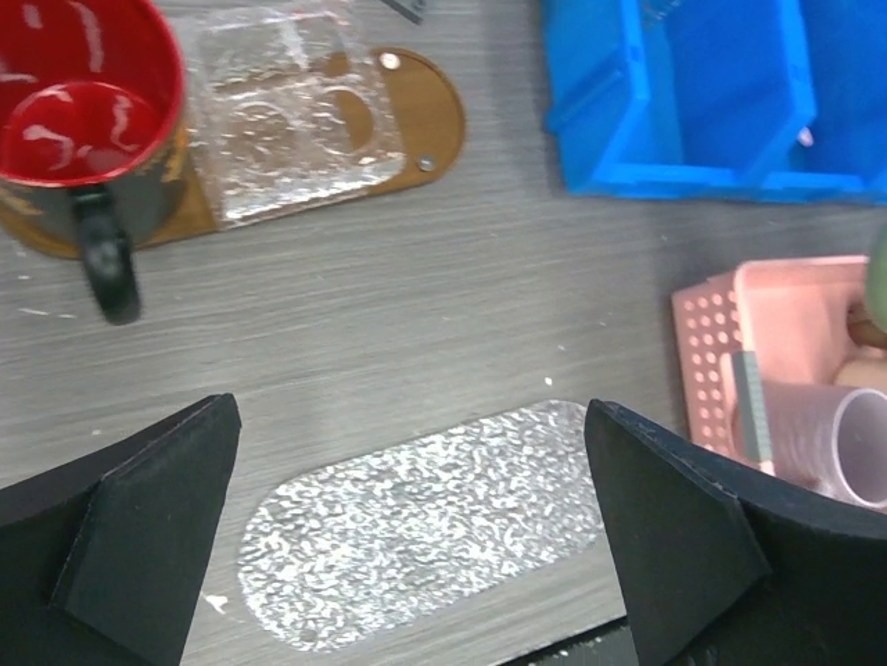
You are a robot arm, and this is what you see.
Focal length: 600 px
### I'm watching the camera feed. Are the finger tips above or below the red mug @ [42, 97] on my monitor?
below

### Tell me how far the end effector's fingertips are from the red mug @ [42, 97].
0.31 meters

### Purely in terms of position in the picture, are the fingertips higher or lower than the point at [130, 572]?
higher

